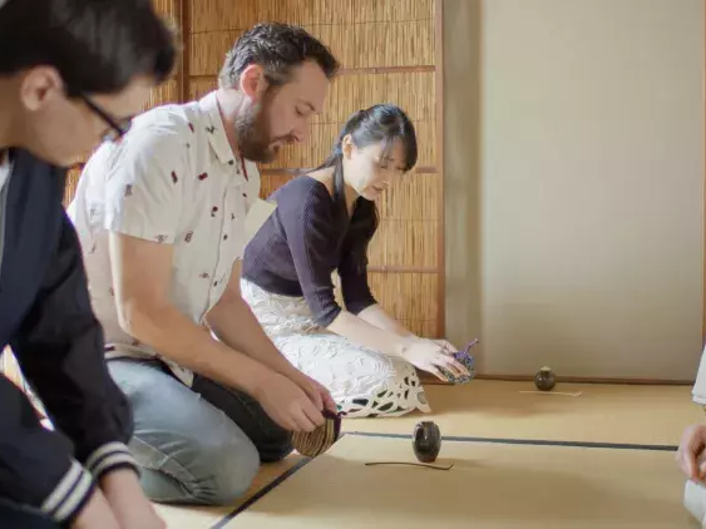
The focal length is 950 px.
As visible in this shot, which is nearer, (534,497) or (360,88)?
(534,497)

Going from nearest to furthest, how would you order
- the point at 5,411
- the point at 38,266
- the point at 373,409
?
the point at 5,411, the point at 38,266, the point at 373,409

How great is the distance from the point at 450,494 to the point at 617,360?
2.60m

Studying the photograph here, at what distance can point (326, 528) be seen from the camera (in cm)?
222

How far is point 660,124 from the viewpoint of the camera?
4.74 meters

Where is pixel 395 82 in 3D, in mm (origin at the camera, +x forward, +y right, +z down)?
(4859, 219, -935)

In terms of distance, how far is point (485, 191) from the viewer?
4952mm

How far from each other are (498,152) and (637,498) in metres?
2.76

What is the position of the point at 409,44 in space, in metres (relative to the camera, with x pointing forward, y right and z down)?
(4.83, 0.29, -1.12)

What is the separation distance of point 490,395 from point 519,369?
0.77 meters

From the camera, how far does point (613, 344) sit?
15.9 ft

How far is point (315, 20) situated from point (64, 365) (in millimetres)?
3798

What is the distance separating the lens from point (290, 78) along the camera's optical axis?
2629 millimetres

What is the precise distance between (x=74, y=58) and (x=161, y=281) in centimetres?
110

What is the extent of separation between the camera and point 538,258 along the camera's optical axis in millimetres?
4905

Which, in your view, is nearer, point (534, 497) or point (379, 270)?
point (534, 497)

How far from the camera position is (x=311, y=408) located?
234 centimetres

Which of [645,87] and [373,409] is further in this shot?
[645,87]

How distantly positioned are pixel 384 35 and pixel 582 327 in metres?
1.82

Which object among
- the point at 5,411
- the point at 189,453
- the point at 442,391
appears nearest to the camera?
the point at 5,411

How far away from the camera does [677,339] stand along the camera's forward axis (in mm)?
4766

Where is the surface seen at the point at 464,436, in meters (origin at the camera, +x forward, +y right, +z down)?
(3.22, 0.38, 0.59)

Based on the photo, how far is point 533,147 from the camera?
4879 mm
